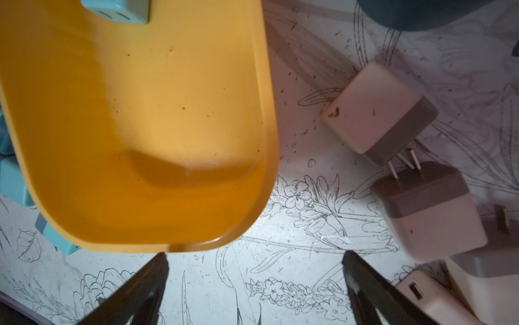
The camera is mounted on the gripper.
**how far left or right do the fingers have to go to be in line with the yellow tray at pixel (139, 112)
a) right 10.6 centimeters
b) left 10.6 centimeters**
b

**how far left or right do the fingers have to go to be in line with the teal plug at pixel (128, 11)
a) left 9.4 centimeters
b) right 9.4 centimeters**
a

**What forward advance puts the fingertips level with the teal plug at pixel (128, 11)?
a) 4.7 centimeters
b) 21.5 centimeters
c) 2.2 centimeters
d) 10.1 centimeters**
d

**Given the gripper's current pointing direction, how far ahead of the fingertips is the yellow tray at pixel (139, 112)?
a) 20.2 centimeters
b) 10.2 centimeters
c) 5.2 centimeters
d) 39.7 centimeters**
b

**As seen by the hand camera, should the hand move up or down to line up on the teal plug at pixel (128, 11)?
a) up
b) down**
a

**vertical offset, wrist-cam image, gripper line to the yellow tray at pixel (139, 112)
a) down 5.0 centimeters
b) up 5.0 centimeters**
b

